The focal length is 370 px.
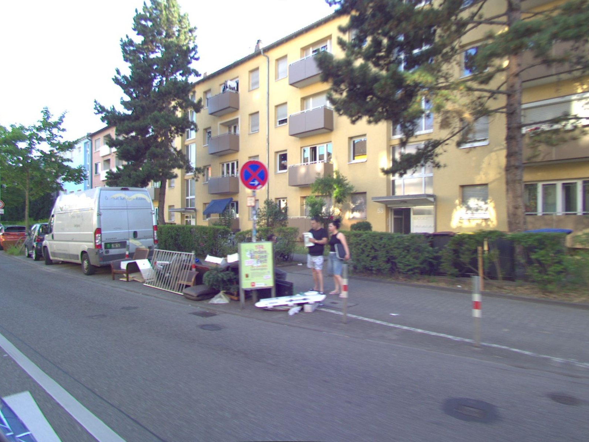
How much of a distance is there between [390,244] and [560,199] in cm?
783

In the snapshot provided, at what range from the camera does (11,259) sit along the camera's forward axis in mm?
17342

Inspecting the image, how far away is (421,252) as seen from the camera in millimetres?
8721

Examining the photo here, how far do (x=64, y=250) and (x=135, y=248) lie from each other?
114 inches

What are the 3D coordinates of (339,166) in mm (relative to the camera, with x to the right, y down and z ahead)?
(2297, -2733, 18954)

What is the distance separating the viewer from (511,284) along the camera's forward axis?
7.73m

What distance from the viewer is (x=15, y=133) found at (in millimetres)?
18602

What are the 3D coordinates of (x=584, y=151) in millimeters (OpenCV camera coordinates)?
(8966, -2094, 11595)

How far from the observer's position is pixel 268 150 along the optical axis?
892 inches

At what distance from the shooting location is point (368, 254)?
30.9ft

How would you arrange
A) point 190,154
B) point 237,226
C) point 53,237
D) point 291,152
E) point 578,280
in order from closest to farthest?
point 578,280, point 53,237, point 291,152, point 237,226, point 190,154

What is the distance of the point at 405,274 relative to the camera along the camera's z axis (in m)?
9.72

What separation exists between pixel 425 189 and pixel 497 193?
2982mm

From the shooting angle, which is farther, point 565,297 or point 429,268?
point 429,268

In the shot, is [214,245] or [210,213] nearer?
[214,245]

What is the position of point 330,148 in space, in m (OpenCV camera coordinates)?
(1.90, -3.70, 19.39)

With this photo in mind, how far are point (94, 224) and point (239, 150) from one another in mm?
14757

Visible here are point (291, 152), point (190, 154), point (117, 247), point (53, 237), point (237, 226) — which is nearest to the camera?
point (117, 247)

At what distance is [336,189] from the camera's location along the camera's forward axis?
17045 millimetres

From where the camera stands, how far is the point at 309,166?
1923cm

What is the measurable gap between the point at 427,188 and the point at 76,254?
13879 mm

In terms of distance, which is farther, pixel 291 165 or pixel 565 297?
pixel 291 165

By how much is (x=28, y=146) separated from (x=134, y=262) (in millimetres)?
12934
